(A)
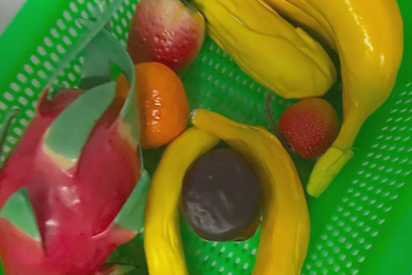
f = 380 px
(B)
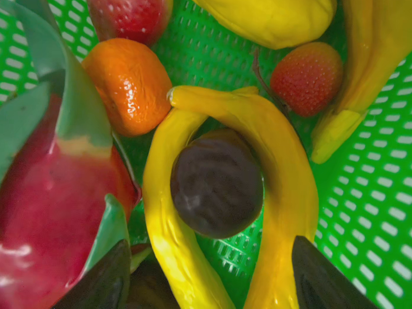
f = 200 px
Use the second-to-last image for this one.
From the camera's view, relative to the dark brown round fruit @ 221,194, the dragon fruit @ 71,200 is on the left.
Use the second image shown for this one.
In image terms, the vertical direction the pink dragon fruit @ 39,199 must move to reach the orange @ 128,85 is up.
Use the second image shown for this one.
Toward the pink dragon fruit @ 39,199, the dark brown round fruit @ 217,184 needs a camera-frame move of 8.1 cm left, 0.3 cm down and 1.7 cm back.
